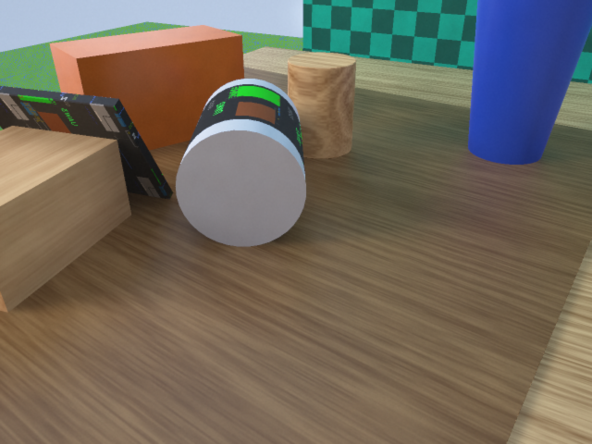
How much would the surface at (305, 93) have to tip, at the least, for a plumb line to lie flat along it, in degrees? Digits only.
0
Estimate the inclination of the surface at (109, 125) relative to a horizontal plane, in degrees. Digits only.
63
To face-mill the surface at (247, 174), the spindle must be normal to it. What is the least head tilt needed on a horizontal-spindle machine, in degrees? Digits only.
0
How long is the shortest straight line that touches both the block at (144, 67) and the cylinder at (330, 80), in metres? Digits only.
0.05
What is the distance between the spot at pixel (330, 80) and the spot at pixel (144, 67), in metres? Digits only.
0.13
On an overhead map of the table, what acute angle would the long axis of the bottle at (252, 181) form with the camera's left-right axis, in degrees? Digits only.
89
